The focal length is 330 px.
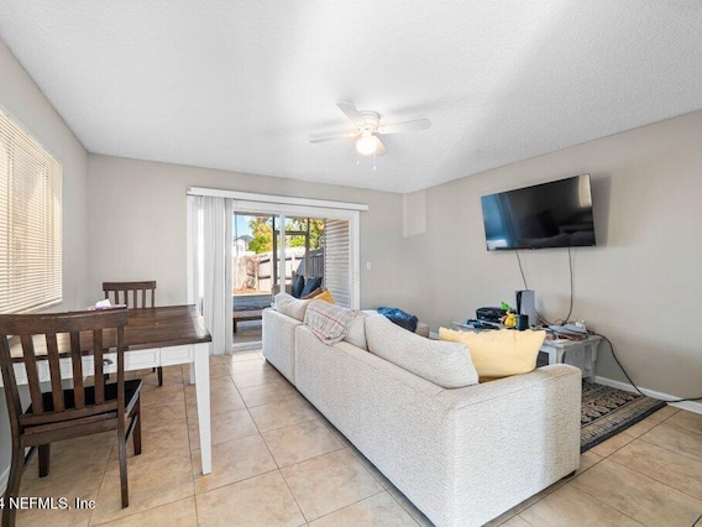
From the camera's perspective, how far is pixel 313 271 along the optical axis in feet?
17.4

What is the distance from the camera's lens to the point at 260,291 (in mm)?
4903

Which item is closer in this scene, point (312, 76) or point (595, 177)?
point (312, 76)

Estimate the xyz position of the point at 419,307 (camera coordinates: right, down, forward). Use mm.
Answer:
(1145, 734, 5441)

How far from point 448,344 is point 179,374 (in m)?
3.09

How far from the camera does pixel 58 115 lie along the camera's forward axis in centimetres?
271

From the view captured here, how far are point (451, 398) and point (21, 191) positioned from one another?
2773 mm

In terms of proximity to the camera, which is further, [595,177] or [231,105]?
[595,177]

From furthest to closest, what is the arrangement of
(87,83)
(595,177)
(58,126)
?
(595,177), (58,126), (87,83)

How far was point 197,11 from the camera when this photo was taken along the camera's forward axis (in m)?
1.60

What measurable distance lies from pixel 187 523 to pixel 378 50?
259cm

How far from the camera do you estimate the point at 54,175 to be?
8.68ft

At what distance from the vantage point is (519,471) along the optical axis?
4.91 feet

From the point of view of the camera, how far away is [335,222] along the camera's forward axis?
5357 millimetres

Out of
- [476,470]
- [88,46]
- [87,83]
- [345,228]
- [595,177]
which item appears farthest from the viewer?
[345,228]

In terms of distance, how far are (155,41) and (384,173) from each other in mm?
3080

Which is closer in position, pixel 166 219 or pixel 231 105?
pixel 231 105

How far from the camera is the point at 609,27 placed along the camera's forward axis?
1695mm

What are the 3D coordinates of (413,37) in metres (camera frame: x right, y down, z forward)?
(0.34, -1.23, 1.77)

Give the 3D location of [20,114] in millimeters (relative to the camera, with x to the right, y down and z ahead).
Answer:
(-2052, -924, 2031)

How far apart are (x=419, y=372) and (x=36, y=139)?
291 cm

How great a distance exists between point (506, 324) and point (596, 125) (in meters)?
1.96

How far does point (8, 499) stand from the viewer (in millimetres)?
1360
